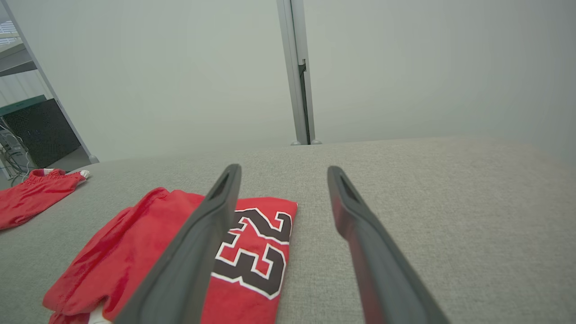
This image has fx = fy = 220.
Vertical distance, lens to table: 194 mm.
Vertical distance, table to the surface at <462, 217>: 0 mm.
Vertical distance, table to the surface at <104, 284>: 31 mm.
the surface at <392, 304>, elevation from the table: 133 mm.
